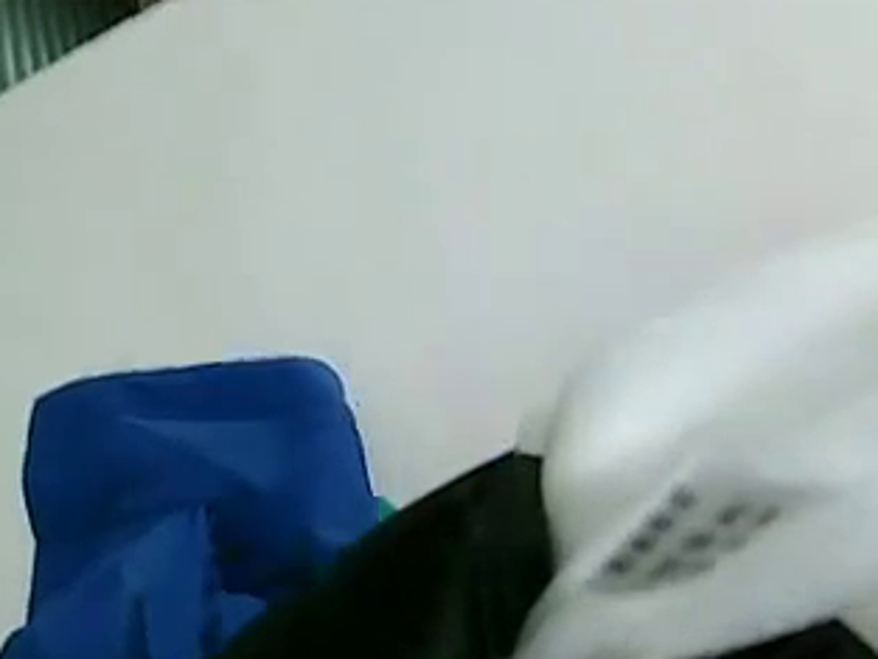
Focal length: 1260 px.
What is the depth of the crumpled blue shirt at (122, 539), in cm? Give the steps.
True size ~ 13.6 cm
Edge pixels: (1, 651), (315, 362)
Size in the image = sqrt((315 - 1)**2 + (651 - 362)**2) = 427 px
Depth = focal length * true size / size in the image = 1260 * 13.6 / 427 = 40.1 cm
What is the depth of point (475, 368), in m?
0.416
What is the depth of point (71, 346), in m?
0.482
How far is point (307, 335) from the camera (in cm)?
44.5
